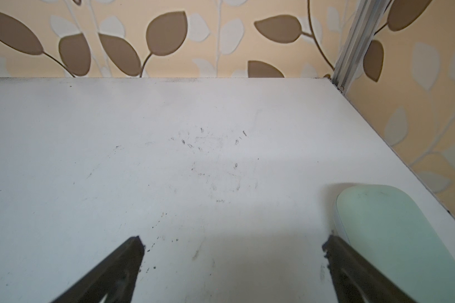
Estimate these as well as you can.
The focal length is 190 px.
<question>The green case at column 393, row 232 - right of the hand or not? (Y/N)</question>
<answer>Y</answer>
<question>Report the distance the green case at column 393, row 232 lies ahead of the fingertips along the gripper's heading. Tell me briefly.</question>
<answer>Looks like 0.042 m.</answer>
